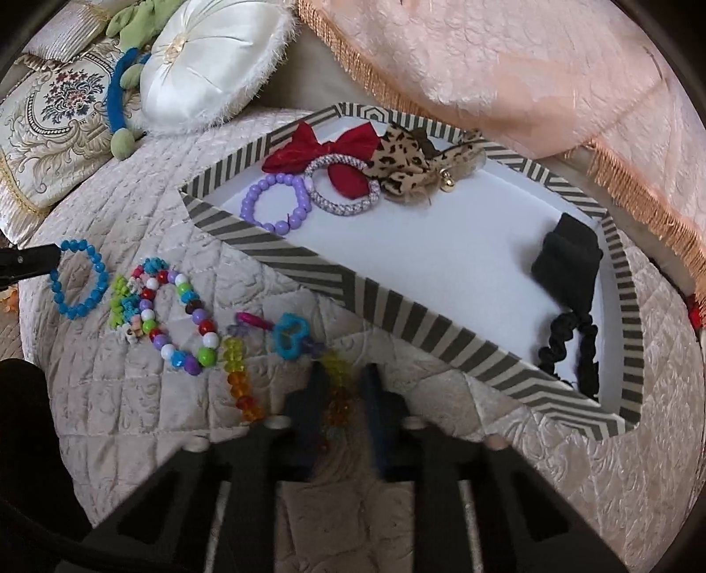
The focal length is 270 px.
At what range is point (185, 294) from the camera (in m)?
0.147

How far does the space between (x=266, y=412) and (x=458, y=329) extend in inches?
3.64

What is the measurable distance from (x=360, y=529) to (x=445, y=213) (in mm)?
208

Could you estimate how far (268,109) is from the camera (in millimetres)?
393

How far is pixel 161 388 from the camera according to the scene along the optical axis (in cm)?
11.9

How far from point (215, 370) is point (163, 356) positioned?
0.034m

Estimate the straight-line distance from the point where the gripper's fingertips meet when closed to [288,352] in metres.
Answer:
0.029

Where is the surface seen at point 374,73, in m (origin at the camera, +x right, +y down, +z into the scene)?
(0.050, -0.336, 0.291)

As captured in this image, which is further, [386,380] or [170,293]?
[170,293]

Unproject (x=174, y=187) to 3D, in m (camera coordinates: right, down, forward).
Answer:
(-0.185, -0.127, 0.241)

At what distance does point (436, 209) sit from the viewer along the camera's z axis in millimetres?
192

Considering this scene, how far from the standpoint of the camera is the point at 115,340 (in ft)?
0.435

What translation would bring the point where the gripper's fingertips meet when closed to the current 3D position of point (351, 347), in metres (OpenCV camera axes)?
(0.004, -0.013, 0.007)

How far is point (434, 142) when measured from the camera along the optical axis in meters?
0.245

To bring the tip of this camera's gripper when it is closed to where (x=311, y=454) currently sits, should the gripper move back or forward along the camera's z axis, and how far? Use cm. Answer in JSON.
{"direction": "back", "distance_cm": 6.1}

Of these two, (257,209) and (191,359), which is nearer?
(191,359)

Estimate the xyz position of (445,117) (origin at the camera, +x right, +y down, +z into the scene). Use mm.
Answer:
(133, -235, 268)

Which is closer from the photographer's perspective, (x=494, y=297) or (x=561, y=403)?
(x=561, y=403)

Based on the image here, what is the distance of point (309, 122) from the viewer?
239 millimetres

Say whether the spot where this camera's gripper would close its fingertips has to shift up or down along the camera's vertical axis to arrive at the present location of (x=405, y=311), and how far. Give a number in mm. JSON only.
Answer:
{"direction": "up", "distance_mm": 32}

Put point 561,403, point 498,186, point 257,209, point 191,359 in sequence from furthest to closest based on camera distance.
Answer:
point 498,186 → point 257,209 → point 191,359 → point 561,403

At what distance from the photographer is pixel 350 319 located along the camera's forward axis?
0.479ft

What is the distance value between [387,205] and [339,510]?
19.6cm

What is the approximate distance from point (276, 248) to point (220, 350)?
0.204 ft

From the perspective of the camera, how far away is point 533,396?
10.1cm

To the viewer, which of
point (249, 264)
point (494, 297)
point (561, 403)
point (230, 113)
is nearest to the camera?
point (561, 403)

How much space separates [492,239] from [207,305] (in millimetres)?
201
